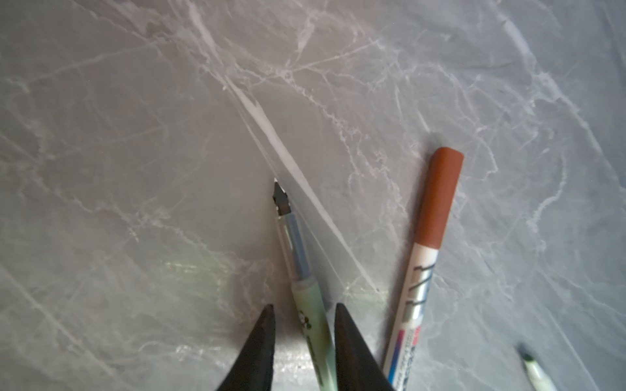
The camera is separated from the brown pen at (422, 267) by 9.7 centimeters.
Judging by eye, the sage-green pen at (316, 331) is 9.2 centimeters from the camera.
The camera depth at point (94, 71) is 9.2 centimeters.
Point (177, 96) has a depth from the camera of 9.5 centimeters.
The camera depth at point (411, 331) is 9.6 centimeters.
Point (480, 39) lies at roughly 10.7 centimeters from the camera.
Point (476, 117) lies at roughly 10.8 centimeters from the camera.
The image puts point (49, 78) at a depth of 9.0 centimeters.
